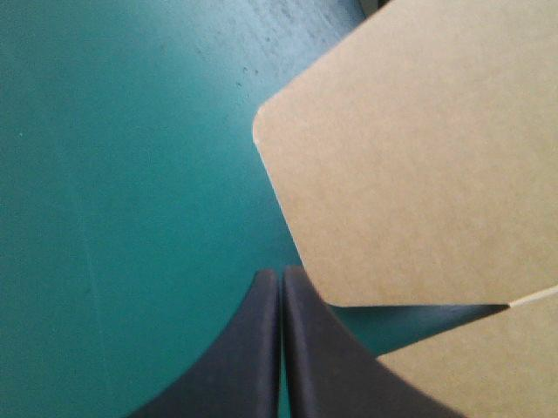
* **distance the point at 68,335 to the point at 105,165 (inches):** 5.0
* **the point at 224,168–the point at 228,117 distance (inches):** 1.5
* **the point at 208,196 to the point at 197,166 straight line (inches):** 1.0
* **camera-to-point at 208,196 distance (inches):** 12.2
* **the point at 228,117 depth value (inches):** 12.4
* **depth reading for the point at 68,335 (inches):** 12.4
